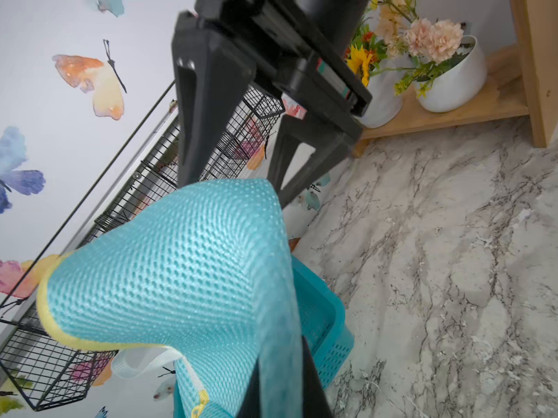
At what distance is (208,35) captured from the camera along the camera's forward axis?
9.3cm

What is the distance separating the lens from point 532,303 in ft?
0.860

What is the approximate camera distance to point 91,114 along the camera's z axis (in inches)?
16.70

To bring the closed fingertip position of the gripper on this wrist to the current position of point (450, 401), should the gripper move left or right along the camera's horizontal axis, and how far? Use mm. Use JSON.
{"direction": "right", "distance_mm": 198}

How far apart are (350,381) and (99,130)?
58.3 centimetres

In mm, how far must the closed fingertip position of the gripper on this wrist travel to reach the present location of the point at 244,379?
21

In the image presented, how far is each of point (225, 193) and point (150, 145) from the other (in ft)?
1.494

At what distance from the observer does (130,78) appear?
1.452ft

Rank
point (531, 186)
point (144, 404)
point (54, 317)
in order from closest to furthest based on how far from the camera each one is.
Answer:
point (54, 317), point (531, 186), point (144, 404)

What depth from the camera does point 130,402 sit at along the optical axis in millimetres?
536

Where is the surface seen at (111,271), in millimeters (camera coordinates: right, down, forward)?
(-60, 21, 84)

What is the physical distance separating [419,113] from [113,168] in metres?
0.581

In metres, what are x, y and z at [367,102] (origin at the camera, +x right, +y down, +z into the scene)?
(0.055, -0.061, 0.144)

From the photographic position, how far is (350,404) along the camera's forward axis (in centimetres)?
33.4

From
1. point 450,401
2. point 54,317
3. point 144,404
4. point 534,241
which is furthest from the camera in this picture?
point 144,404

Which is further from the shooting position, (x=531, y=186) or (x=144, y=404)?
(x=144, y=404)

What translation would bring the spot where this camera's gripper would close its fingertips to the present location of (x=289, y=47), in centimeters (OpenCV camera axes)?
(0.4, -12.2, 1.5)

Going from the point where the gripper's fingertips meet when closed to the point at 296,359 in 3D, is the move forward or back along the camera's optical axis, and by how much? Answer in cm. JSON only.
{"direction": "back", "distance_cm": 2.6}

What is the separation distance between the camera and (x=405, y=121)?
17.96 inches

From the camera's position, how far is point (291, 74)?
0.111 m

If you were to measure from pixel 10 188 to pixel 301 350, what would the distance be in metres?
0.554

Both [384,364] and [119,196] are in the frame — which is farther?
[119,196]

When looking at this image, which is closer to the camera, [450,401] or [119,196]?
[450,401]

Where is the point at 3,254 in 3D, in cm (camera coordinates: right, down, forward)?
(-46.2, 7.1, 39.7)

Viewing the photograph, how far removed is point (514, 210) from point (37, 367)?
833mm

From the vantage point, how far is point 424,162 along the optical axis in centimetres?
47.1

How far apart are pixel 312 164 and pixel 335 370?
0.331 m
